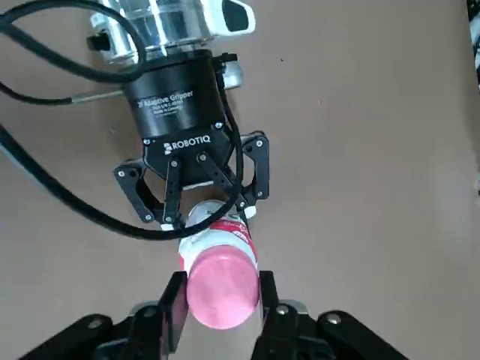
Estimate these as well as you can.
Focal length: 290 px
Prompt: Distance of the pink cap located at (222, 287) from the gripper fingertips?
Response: About 0.5 cm from the pink cap located at (222, 287).

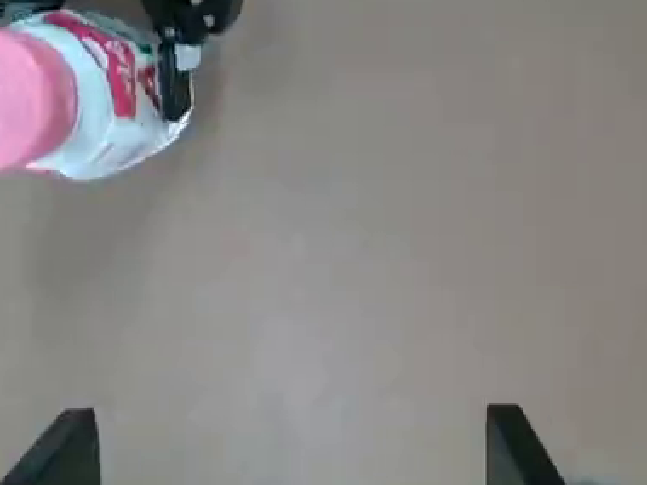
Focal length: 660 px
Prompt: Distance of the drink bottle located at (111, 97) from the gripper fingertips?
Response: About 14.7 cm from the drink bottle located at (111, 97).

